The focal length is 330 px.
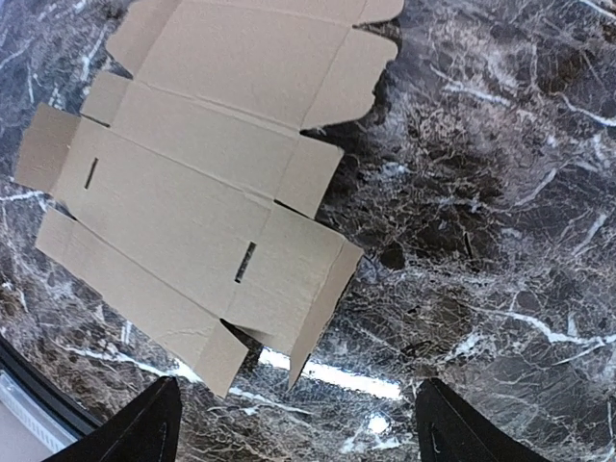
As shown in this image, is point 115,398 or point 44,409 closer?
point 115,398

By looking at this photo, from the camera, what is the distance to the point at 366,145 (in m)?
0.205

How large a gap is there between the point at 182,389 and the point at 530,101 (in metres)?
0.341

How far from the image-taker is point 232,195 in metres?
0.227

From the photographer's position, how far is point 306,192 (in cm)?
21.4

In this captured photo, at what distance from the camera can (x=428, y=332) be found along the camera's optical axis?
0.193m

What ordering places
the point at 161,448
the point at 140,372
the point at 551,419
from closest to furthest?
the point at 161,448 < the point at 551,419 < the point at 140,372

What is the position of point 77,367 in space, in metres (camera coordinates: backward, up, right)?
(-0.269, -0.140, -0.230)

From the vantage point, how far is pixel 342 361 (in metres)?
0.206

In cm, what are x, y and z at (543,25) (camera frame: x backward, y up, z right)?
(-17.1, 16.0, 18.9)

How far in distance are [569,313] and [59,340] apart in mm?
459

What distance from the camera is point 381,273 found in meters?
0.202

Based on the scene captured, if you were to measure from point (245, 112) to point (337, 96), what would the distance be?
6.6cm

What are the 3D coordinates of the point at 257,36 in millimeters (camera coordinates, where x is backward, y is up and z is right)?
(-225, 153, -32)

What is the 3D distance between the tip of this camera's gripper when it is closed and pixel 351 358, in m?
0.121

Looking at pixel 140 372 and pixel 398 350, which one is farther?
pixel 140 372

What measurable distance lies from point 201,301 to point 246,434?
0.111 metres

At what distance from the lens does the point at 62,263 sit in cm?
26.1

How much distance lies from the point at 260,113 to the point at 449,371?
0.719 feet

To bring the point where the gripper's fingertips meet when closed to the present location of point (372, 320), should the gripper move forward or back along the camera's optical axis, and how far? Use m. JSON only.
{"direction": "forward", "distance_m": 0.109}

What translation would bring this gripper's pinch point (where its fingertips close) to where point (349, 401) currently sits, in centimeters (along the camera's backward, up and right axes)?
(-11.1, -6.4, 3.4)

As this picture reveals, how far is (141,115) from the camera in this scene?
0.249 meters

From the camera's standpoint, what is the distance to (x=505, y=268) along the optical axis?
0.182m

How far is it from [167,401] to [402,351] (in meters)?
0.157

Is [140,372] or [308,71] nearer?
[308,71]

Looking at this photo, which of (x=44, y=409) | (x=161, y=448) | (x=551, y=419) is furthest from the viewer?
(x=44, y=409)

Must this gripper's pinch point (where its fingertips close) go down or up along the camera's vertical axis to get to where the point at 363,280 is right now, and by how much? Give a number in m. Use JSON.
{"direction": "up", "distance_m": 0.021}
